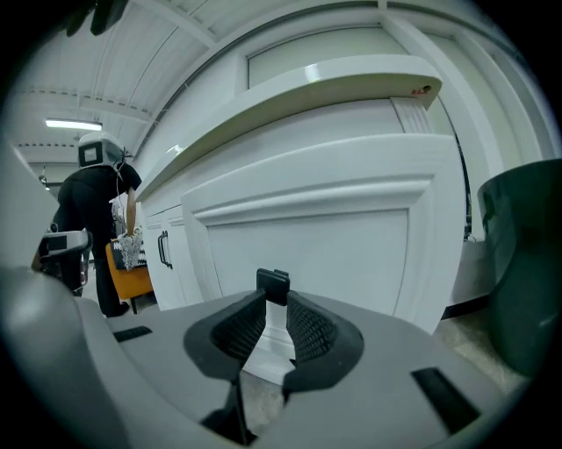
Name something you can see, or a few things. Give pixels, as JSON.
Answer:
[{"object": "dark green bin", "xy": [523, 263]}]

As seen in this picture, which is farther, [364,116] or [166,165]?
[166,165]

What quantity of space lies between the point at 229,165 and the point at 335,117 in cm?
17.0

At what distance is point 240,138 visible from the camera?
0.188 metres

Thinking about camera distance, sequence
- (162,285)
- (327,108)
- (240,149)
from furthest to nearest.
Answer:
1. (162,285)
2. (240,149)
3. (327,108)

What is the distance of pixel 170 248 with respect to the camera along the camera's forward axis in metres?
0.332

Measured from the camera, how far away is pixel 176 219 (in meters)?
0.290

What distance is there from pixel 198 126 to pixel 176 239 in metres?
0.286

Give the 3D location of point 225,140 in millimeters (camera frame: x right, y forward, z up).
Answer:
(-95, 200, 149)

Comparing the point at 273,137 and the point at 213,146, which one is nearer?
the point at 273,137

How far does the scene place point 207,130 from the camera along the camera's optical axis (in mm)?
171

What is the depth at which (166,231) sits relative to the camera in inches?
13.05

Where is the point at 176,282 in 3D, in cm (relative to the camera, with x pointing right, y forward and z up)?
(-32.9, 34.4, -18.4)

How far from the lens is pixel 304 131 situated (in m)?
0.150

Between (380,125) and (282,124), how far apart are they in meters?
0.127

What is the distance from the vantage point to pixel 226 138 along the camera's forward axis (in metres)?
0.197

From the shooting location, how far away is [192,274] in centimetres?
29.1

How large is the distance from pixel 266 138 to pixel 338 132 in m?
0.098
